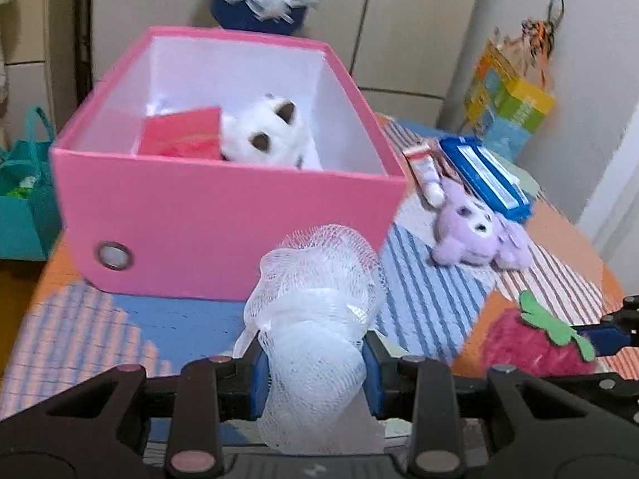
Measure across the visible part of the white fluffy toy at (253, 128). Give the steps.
Actual size ≈ 8.1 cm
Endpoints: (221, 127), (309, 132)
Apparent size = sqrt((309 - 221)^2 + (132 - 127)^2) = 88 px
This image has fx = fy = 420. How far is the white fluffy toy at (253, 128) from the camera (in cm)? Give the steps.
Distance from the camera = focal length * actual size / apparent size = 420 * 8.1 / 88 = 38.7 cm
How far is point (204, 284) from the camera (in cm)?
26.5
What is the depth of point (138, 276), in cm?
25.4
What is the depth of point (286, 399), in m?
0.123
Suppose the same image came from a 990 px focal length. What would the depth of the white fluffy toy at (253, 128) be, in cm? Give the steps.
Distance from the camera = focal length * actual size / apparent size = 990 * 8.1 / 88 = 91.1 cm
